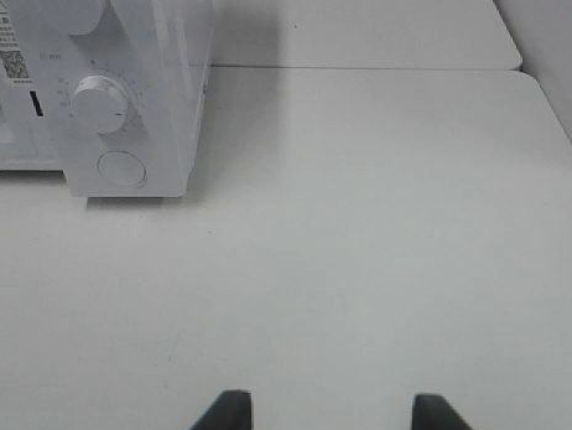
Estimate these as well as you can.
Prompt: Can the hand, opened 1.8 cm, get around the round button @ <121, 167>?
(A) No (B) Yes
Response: (A) No

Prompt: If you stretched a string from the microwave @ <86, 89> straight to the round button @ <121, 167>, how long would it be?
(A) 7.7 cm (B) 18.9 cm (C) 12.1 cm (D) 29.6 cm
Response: (A) 7.7 cm

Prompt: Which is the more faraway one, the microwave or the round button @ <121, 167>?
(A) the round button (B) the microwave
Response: (A) the round button

